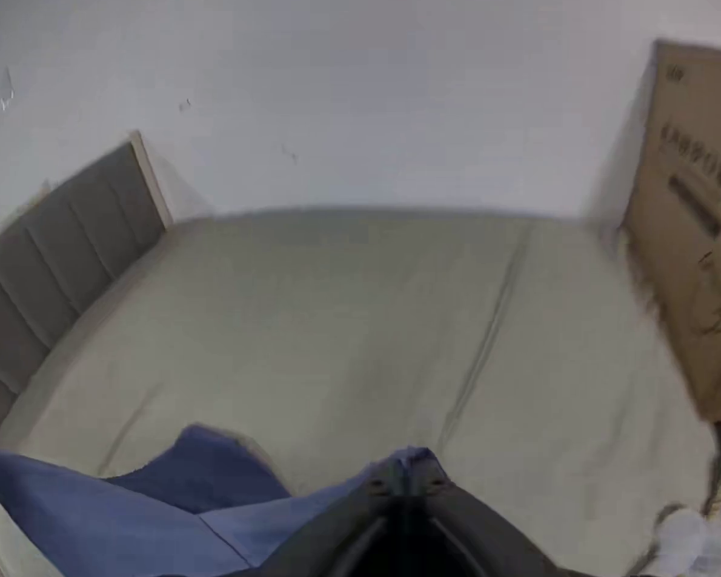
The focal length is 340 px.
Roughly how far is the surface at [470, 252] from the surface at [572, 125] in the actual scene? No need to be exact.
0.41m
Roughly how far is the surface at [279, 229] from the surface at [639, 345] in the actual scene? No need to be exact.
0.88m
Roughly how far is the surface at [266, 221] from the surface at [149, 383] in the actual scene? No need to be exact.
0.59m
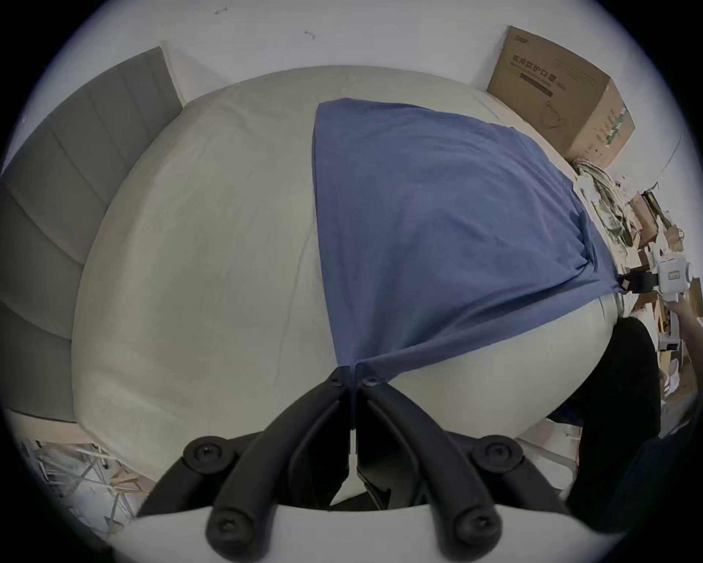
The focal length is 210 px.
Roughly how far is the surface at [175, 362] from the surface at [265, 271] in the actual scene? No need to be exact.
0.13m
Roughly how far is the surface at [409, 194] from the surface at [260, 287] in the actual scene? No need to be exact.
0.19m
Roughly how far is the surface at [410, 253] from the surface at [439, 267] in the actual scene? No need to be exact.
0.03m
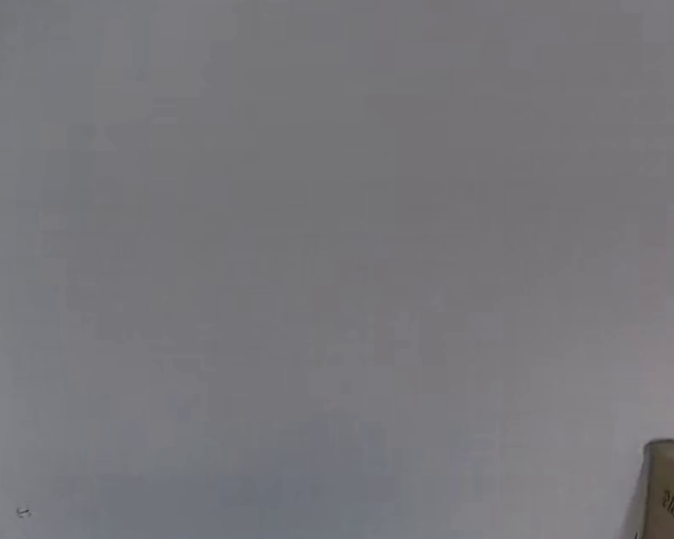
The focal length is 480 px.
Roughly how far is the surface at [320, 461] from the surface at [418, 232] in the actual scene? No need to be exact.
0.39m
Roughly how far is the surface at [367, 52] from the surface at [206, 457] in the actual scene? No need to be exact.
0.71m
Roughly how far is the surface at [411, 124] from the surface at [333, 446] in the actual scene? No need to be exact.
0.51m
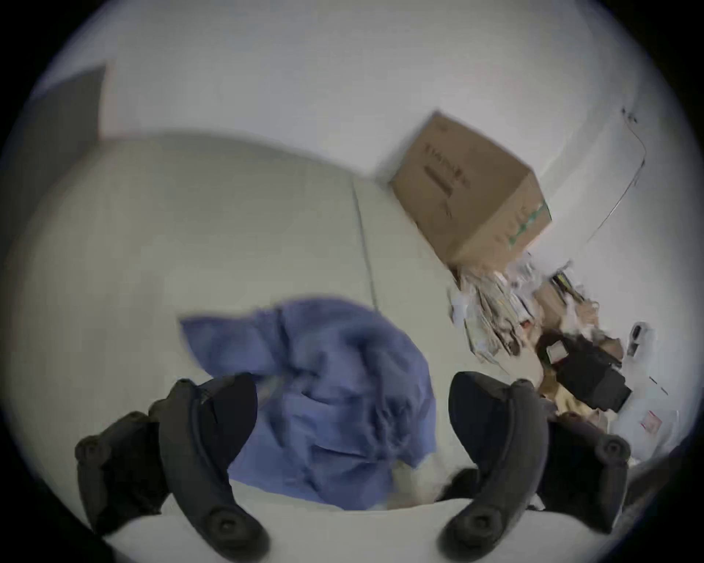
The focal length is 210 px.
Roughly how far is the surface at [175, 345] from the surface at [517, 287] in the actual scene? No need to be exact.
1.18m
Roughly how far is the surface at [210, 324] from the surface at [256, 132] in the actual scene? No need to be exact.
0.81m
Roughly how far is the surface at [268, 129] from the surface at [315, 250] in the actual scene? No need to be exact.
0.65m
